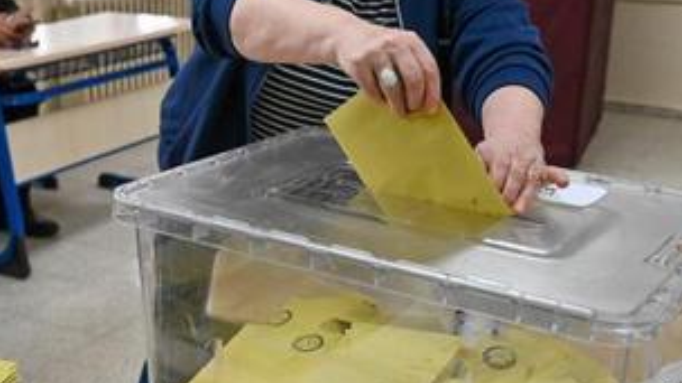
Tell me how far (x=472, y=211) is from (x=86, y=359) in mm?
1934

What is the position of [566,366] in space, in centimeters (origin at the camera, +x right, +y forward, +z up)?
(19, 84, -15)

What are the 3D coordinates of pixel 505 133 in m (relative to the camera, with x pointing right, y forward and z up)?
(0.18, 1.12, 0.06)

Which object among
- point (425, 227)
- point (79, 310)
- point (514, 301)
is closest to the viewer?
point (514, 301)

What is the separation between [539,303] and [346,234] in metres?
0.21

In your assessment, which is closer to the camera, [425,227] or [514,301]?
[514,301]

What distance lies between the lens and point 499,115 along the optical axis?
1161mm

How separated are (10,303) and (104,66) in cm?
123

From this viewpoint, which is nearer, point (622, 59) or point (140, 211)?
point (140, 211)

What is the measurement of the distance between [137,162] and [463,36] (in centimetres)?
347

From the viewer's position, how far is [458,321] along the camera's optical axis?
2.89ft

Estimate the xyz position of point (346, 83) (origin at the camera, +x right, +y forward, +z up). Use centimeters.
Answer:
(1, 126, 13)

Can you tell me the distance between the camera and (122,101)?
3736mm

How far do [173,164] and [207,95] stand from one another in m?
0.13

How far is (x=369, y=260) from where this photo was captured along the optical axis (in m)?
0.87

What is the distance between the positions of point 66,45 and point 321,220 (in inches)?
103

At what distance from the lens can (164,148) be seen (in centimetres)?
135

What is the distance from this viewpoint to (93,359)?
2.70m

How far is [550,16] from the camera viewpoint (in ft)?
14.4

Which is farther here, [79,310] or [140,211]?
[79,310]

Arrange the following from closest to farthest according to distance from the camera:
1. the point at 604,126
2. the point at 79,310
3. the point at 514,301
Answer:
the point at 514,301 → the point at 79,310 → the point at 604,126

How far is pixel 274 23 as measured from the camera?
104 centimetres

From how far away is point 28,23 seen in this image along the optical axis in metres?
3.32
